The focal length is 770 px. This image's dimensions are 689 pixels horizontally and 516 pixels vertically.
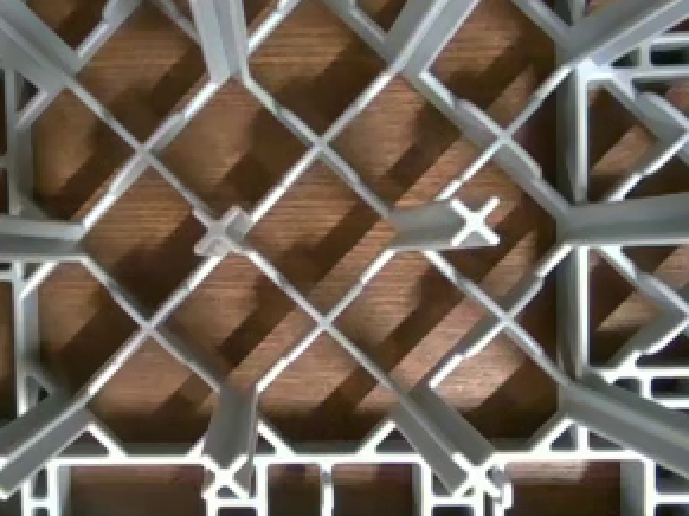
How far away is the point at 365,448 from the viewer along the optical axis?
0.241 m

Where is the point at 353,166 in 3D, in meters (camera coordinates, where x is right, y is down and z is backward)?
(0.002, -0.030, -0.258)

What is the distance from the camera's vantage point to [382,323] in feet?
0.852

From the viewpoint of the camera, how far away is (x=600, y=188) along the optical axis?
263 millimetres

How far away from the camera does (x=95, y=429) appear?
0.233 metres

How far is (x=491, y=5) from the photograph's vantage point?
0.260m

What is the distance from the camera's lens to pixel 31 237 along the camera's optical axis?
191 millimetres

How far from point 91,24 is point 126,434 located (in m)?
0.138

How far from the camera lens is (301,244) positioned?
257mm

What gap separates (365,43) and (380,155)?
0.119 feet

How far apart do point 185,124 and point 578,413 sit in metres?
0.148

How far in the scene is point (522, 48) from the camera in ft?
0.858

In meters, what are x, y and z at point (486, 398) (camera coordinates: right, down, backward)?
(0.045, 0.046, -0.262)

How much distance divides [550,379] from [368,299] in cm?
6.4

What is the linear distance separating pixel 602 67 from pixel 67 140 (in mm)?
169

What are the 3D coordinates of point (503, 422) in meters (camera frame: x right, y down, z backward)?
(0.050, 0.054, -0.262)

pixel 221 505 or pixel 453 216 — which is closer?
pixel 453 216

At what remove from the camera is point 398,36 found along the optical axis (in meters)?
0.223

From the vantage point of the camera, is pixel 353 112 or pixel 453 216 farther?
pixel 353 112

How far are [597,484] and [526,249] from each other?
0.079 metres
